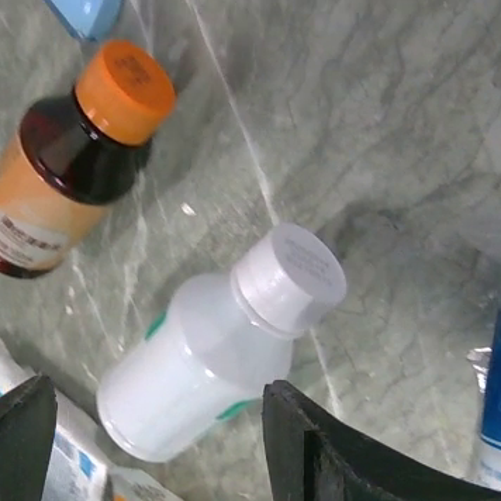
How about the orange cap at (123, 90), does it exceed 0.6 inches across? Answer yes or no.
Yes
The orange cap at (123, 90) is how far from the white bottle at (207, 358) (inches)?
3.3
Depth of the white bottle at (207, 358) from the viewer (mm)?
167
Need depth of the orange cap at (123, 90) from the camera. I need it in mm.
165
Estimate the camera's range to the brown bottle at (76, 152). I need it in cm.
18.0
